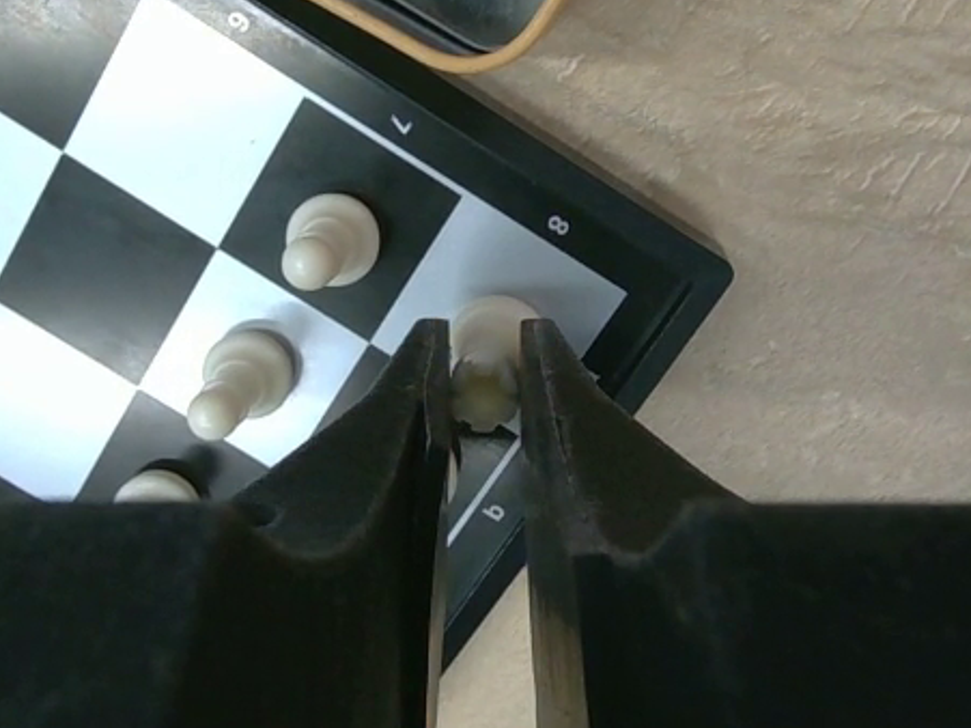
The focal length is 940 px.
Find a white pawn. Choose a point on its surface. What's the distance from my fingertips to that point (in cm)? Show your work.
Where the fingertips would meet: at (485, 337), depth ≈ 15.0 cm
White pawn: at (334, 238), depth ≈ 15.5 cm
Forward = object depth - fingertip depth = 15.5 - 15.0 = 0.5 cm
Right of the fingertips ≈ -2.5 cm
Down from the fingertips ≈ -1.6 cm
Distance = sqrt(forward^2 + right^2 + down^2) = sqrt(0.5^2 + (-2.5)^2 + (-1.6)^2) = 3.0 cm
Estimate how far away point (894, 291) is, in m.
0.174
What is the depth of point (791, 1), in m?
0.164
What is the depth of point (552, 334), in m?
0.135
